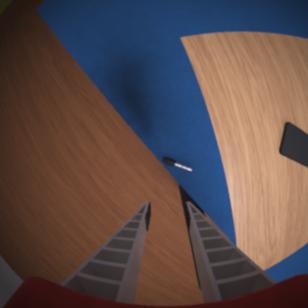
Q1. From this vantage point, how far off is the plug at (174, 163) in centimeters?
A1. about 23.6 centimeters

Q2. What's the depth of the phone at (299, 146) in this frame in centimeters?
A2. about 21.0 centimeters

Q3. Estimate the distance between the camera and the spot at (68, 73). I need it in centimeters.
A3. about 98.0 centimeters

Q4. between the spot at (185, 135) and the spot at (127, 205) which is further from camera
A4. the spot at (127, 205)

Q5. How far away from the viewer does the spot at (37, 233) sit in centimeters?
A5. about 123.1 centimeters

